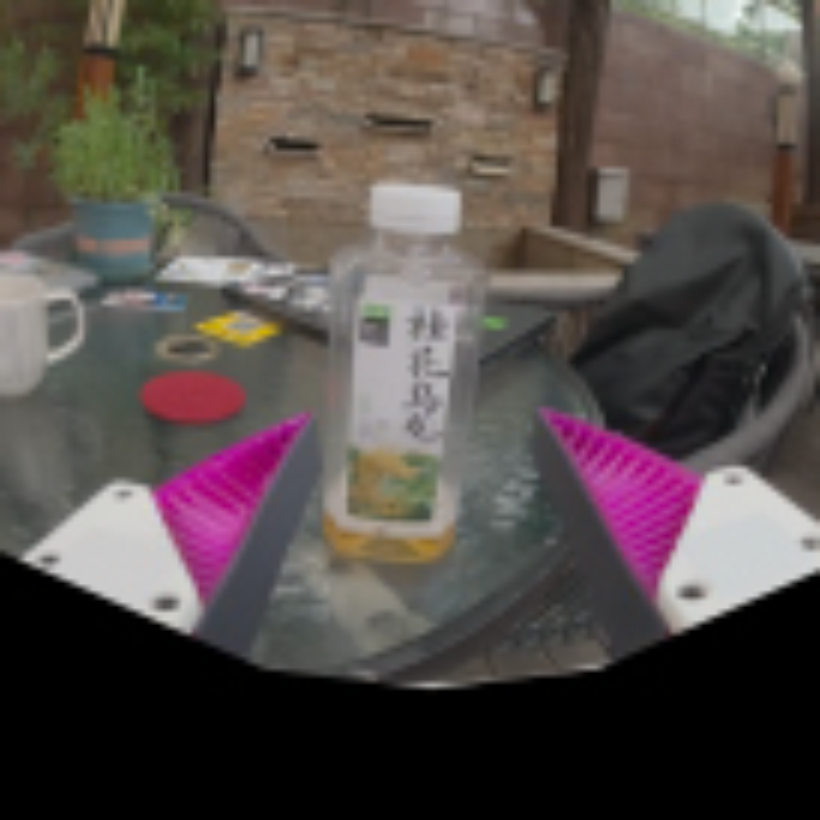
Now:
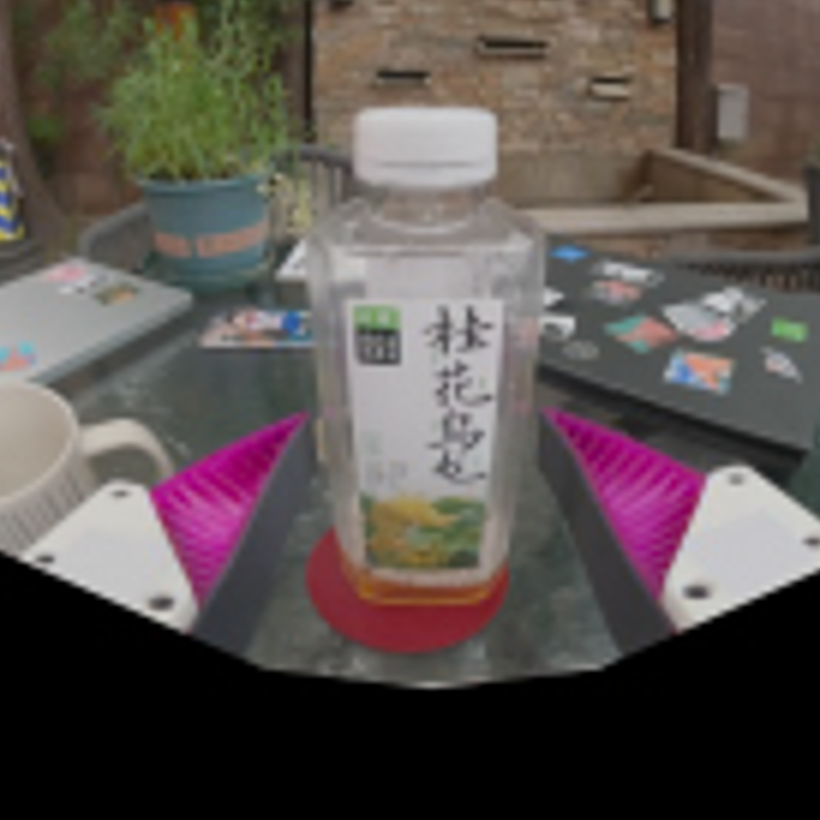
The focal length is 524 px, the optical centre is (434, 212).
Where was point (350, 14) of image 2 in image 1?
[252, 84]
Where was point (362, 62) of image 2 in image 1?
[259, 129]
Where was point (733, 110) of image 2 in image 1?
[613, 191]
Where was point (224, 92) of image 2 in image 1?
[132, 143]
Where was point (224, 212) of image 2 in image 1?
[124, 225]
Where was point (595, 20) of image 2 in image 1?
[481, 104]
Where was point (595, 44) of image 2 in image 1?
[479, 126]
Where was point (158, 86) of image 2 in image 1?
[90, 134]
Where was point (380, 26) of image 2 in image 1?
[278, 97]
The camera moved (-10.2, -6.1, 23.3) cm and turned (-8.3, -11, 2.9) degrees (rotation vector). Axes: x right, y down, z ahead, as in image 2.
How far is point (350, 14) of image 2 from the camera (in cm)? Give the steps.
Match in image 1: (252, 84)
Lens distortion: too large to triangulate
Depth by eye ≈ 301.3 cm
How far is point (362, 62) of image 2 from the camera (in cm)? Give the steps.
Match in image 1: (259, 129)
Lens distortion: too large to triangulate
Depth by eye ≈ 310.0 cm
